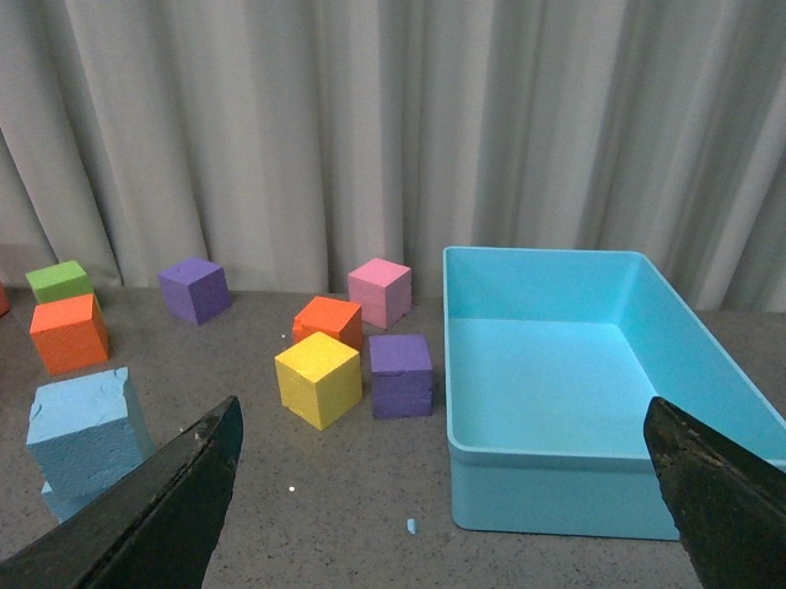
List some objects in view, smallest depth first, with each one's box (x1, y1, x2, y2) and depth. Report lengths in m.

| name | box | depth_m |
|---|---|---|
| light blue cube | [27, 368, 156, 501] | 0.329 |
| yellow cube | [275, 333, 362, 431] | 0.448 |
| purple cube | [368, 334, 434, 418] | 0.465 |
| orange cube | [294, 296, 364, 351] | 0.536 |
| orange cube | [29, 293, 109, 374] | 0.544 |
| light blue plastic bin | [443, 247, 786, 540] | 0.569 |
| pink cube | [349, 258, 411, 329] | 0.610 |
| purple cube | [158, 258, 231, 325] | 0.625 |
| green cube | [26, 260, 93, 303] | 0.629 |

